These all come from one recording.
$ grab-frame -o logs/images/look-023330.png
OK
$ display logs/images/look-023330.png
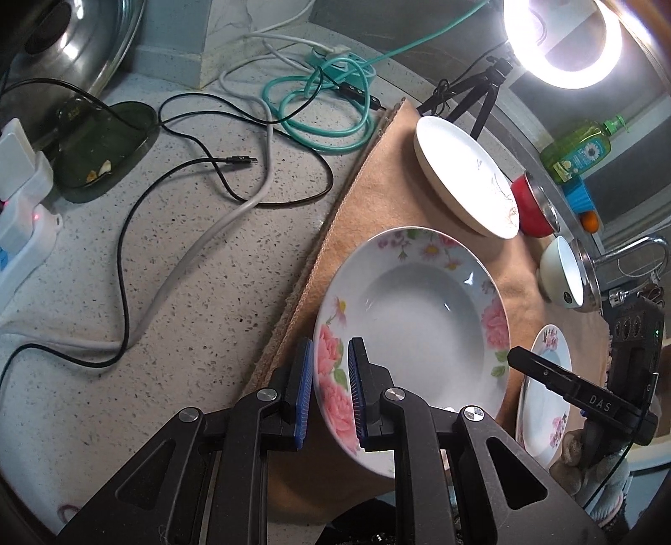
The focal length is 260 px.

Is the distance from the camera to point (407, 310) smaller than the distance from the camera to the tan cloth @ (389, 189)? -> Yes.
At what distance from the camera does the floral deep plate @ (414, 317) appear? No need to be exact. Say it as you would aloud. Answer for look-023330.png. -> One hundred eighty-three millimetres.
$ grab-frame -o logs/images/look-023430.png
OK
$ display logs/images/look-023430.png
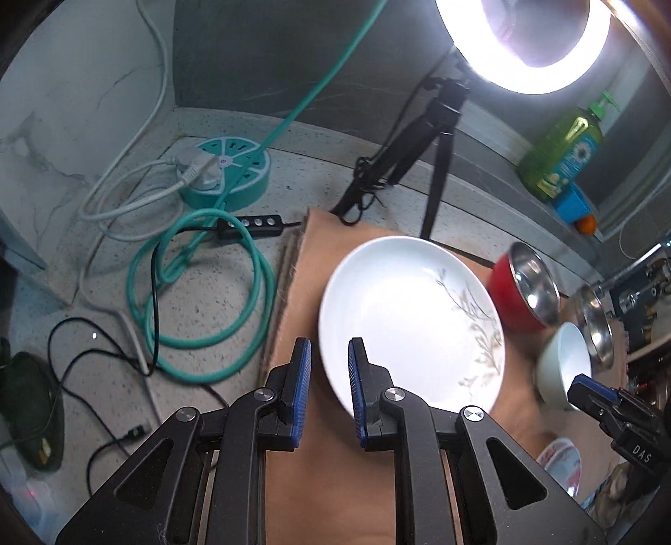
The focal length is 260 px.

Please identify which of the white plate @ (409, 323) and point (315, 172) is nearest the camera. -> The white plate @ (409, 323).
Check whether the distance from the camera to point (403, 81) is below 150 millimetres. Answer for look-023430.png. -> No.
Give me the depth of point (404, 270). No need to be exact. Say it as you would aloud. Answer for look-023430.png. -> Two hundred twenty-three millimetres.
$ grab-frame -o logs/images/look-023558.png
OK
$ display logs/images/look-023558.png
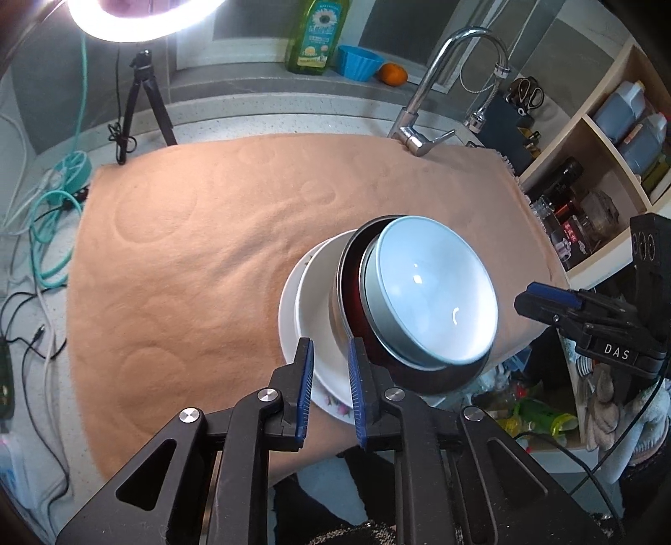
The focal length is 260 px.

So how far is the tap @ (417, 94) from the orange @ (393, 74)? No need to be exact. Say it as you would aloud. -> One hundred eighty millimetres.
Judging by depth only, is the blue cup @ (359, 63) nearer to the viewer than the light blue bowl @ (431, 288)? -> No.
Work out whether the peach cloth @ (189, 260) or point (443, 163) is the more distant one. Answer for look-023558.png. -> Point (443, 163).
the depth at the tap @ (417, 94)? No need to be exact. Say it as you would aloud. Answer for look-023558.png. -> Three hundred fifty-five millimetres.
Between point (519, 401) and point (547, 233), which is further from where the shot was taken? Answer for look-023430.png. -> Point (547, 233).
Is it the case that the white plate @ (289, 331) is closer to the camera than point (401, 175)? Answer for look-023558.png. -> Yes.
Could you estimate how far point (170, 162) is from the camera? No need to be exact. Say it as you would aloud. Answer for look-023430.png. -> Two hundred twenty-three millimetres.
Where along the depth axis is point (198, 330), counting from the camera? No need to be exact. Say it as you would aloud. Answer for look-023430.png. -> One hundred ninety-seven millimetres.
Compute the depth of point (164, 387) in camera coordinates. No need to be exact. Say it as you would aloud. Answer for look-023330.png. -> One hundred thirty-five millimetres.
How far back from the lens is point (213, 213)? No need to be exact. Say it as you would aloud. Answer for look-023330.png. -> One hundred eighty-six millimetres.
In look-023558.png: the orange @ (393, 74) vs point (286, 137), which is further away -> The orange @ (393, 74).
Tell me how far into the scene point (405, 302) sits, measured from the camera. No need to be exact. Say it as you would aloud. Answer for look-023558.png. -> One hundred forty-three millimetres.
